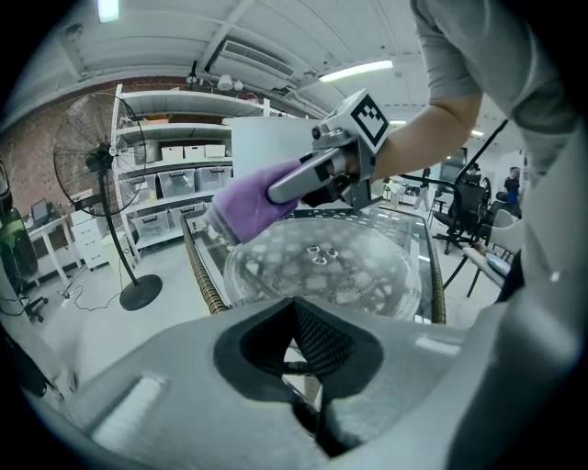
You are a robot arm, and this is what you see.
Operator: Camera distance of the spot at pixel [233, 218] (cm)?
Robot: 14.6cm.
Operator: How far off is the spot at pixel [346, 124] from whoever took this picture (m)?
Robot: 0.135m.
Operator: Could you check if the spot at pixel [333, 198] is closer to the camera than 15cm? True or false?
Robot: False.
